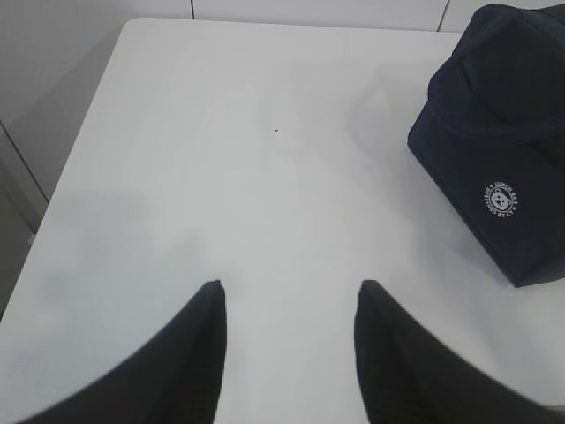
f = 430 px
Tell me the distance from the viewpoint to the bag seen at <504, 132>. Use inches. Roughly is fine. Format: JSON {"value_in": 13}
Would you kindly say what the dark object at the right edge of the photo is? A dark navy bag
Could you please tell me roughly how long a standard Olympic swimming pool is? A standard Olympic swimming pool is 50 metres long.
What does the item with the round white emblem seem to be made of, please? Fabric, possibly canvas
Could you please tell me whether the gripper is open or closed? The gripper is open, with a clear gap between its two fingers.
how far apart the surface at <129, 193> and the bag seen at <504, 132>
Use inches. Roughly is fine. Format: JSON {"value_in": 14}
